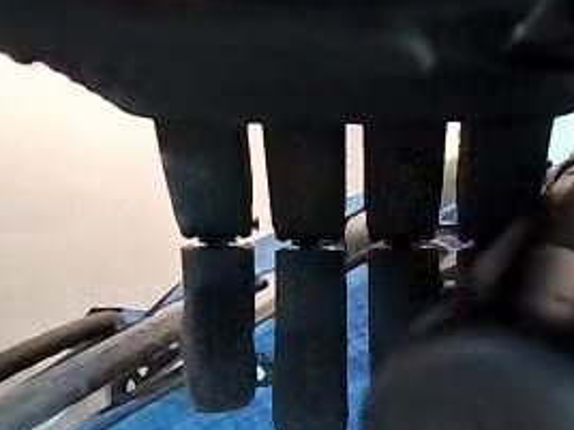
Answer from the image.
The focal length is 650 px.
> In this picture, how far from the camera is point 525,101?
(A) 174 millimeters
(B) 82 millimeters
B
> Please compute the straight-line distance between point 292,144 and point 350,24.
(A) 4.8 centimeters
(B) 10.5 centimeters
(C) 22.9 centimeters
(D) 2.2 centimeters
A
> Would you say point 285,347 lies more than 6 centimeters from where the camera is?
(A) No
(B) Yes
B
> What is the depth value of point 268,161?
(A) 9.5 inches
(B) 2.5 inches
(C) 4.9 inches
C
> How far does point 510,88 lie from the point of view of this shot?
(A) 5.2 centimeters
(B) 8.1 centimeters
B
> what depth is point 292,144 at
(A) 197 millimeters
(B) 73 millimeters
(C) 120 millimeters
C
